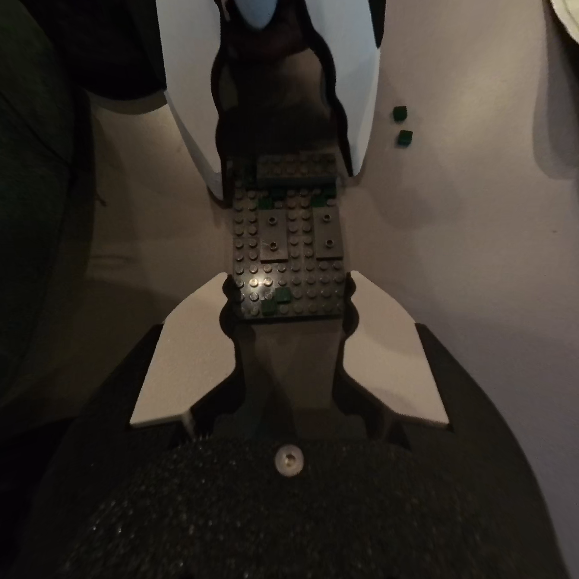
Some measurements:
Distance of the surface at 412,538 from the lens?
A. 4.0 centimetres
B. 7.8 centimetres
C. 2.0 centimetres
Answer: A
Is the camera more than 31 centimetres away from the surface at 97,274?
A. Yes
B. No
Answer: B
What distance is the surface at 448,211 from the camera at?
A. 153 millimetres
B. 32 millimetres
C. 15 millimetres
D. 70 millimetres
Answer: A
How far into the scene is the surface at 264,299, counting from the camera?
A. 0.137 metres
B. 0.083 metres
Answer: A
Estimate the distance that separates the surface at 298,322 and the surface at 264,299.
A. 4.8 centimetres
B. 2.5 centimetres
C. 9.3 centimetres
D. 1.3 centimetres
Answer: B
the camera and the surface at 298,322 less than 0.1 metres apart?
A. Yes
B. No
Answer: B
